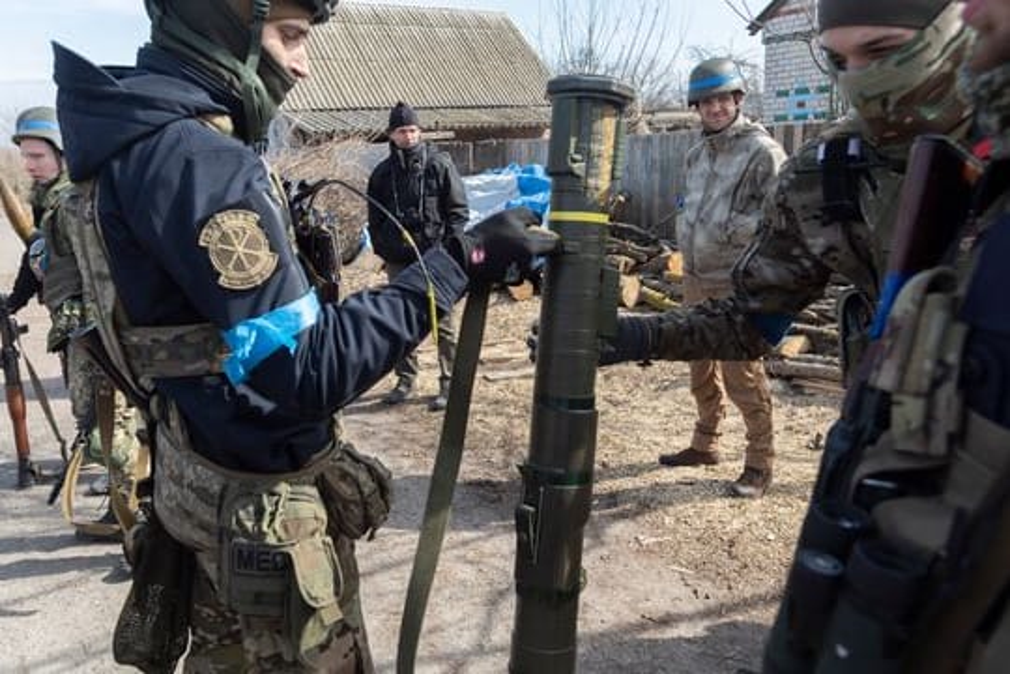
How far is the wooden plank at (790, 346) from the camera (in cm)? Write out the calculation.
Edges: (774, 350), (810, 346)
Real size ≈ 28.0 cm
Apparent size = sqrt((810 - 774)^2 + (350 - 346)^2) = 36 px
Focal length ≈ 820 px
Depth = focal length * real size / apparent size = 820 * 28.0 / 36 = 637.8 cm
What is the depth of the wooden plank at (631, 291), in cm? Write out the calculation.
Edges: (629, 274), (629, 308)
Real size ≈ 34.3 cm
Apparent size = 308 - 274 = 34 px
Depth = focal length * real size / apparent size = 820 * 34.3 / 34 = 827.2 cm
